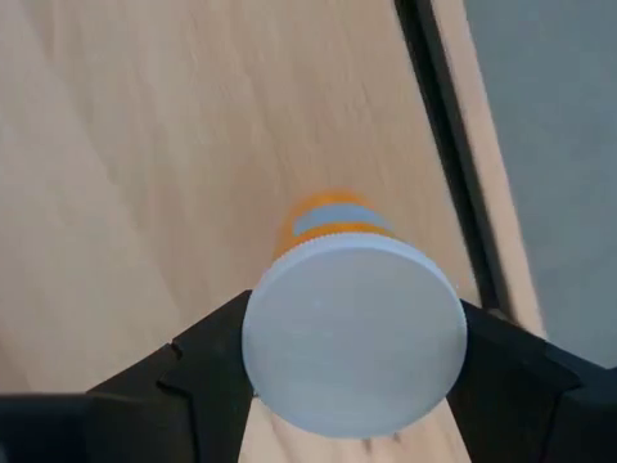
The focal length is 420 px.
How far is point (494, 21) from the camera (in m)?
0.99
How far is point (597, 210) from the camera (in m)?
1.13
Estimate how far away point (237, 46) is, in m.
0.16
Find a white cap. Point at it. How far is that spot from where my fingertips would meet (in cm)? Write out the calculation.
Where the fingertips would meet: at (349, 305), depth ~ 10.9 cm
White cap: at (354, 338), depth ~ 8.2 cm
Ahead = object depth - fingertip depth = 8.2 - 10.9 = -2.7 cm
Right of the fingertips ~ -0.2 cm
Down from the fingertips ~ 0.2 cm
Distance = sqrt(ahead**2 + right**2 + down**2) = sqrt((-2.7)**2 + (-0.2)**2 + 0.2**2) = 2.7 cm
